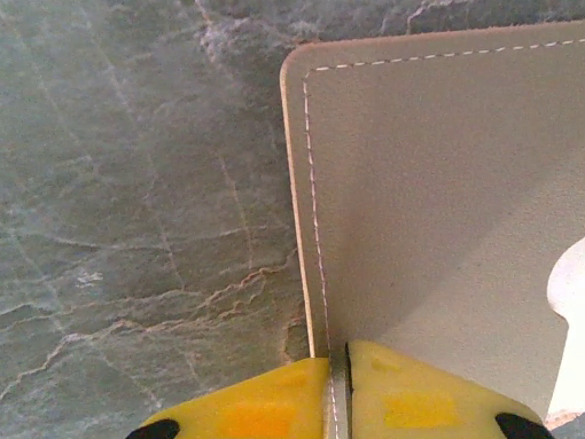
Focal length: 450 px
Q1. My fingers vs the card holder at (452, 186): how far apart, left to right? A rough figure will do. Write numbers in words.
A1. one inch to the right

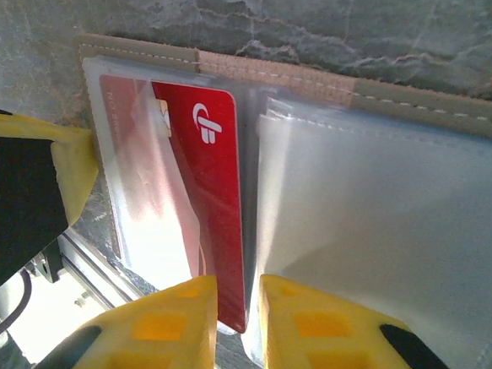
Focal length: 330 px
Q2. My fingers vs the holder at (166, 185): how far apart, left to right? A rough figure will do. Write numbers in words.
A2. one inch to the left

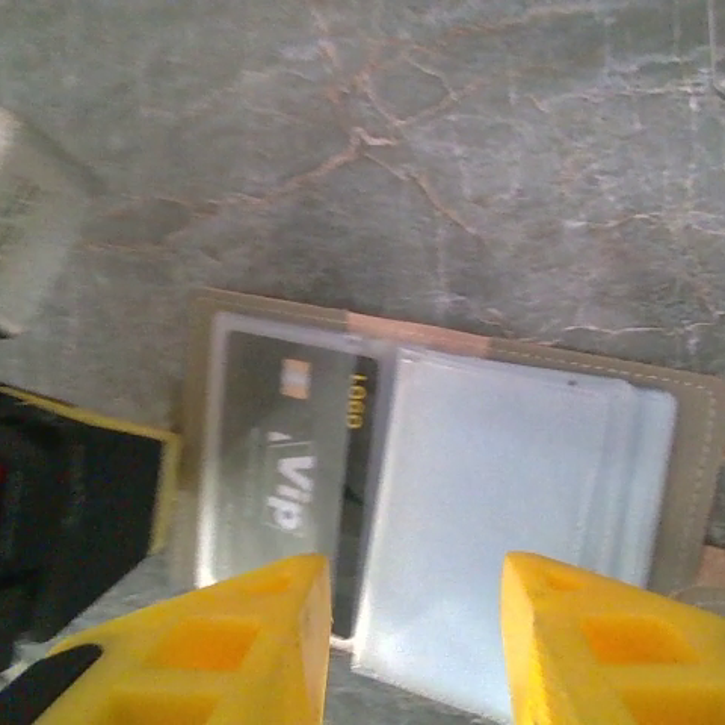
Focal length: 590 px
Q3. My fingers vs the flat tan-brown stitched card holder at (703, 441): how far apart, left to right? A rough figure will do. Write numbers in words.
A3. three inches to the right

